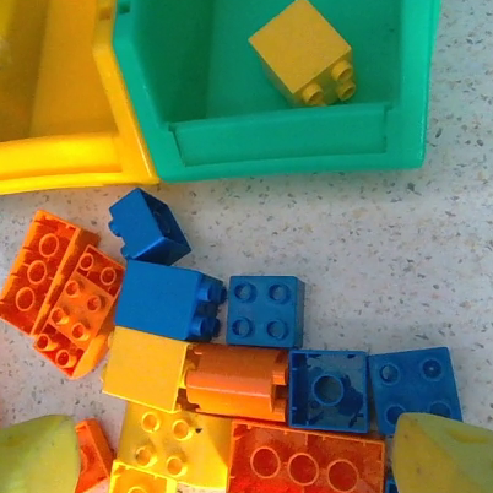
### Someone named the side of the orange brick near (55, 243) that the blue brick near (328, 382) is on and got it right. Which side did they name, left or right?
right

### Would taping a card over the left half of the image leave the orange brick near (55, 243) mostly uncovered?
no

